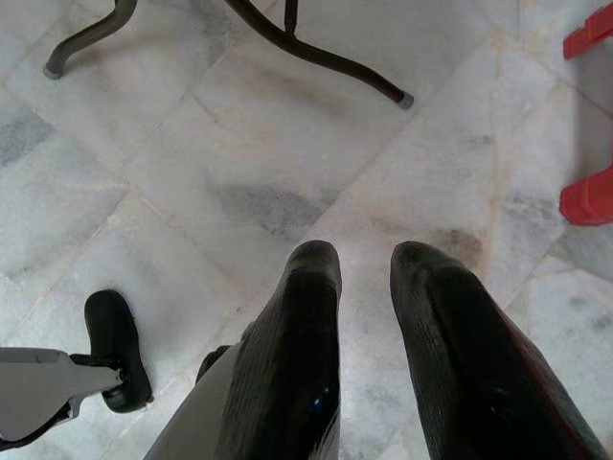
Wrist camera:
Operator: Distance from camera to point column 21, row 184 minus distance to point column 523, row 341: what is it? In inches, please.
Robot: 24
Operator: Is point column 510, row 309 at less than 40 inches from the camera? True or false?
Robot: true
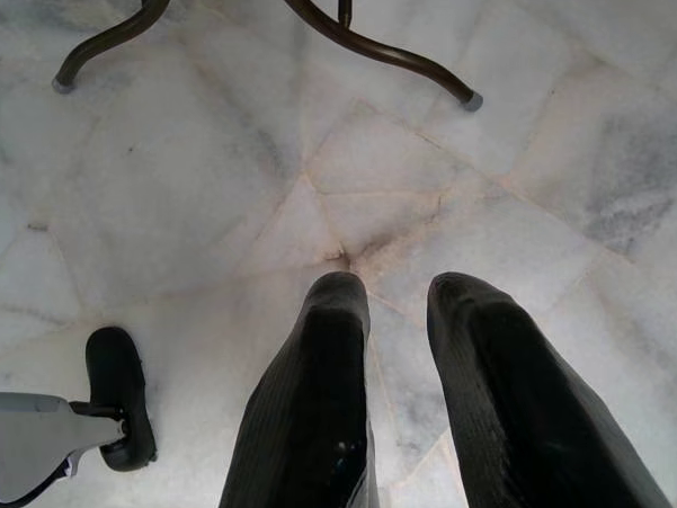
Operator: Is point column 183, row 283 at less than 58 inches from the camera? True or false?
Robot: true
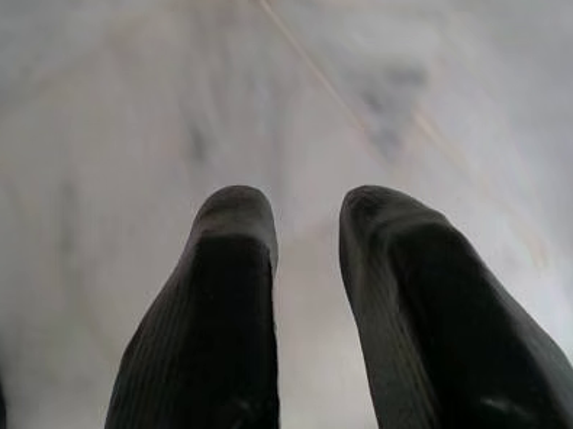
Operator: Is point column 312, row 141 at less than 10 inches from the camera? True or false?
Robot: false
